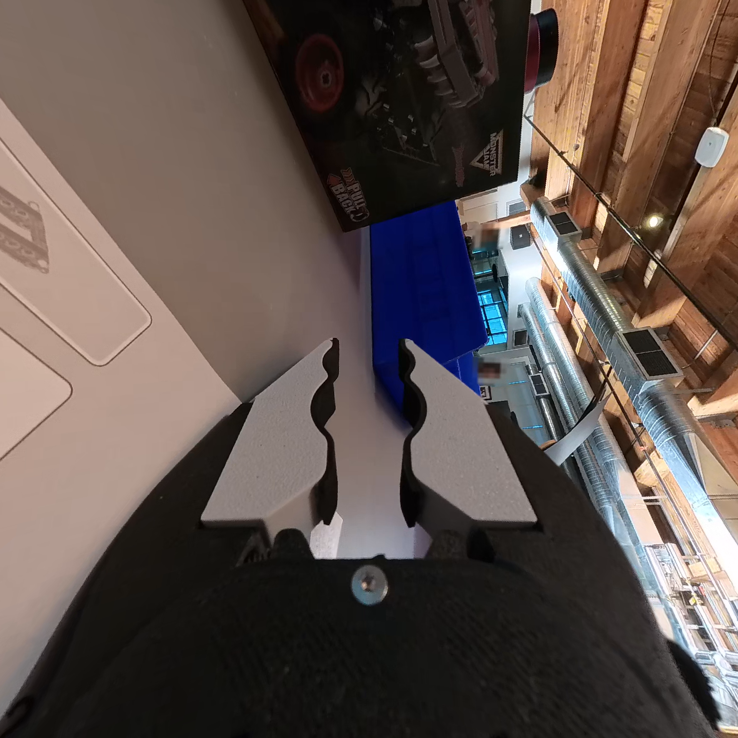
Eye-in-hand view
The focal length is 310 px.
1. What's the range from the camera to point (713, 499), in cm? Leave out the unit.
246.0
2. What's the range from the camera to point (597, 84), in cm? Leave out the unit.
395.9
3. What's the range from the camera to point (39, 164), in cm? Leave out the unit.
6.0
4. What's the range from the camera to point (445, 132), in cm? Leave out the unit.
20.4
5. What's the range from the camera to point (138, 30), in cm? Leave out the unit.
9.1
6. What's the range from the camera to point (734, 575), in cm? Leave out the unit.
233.8
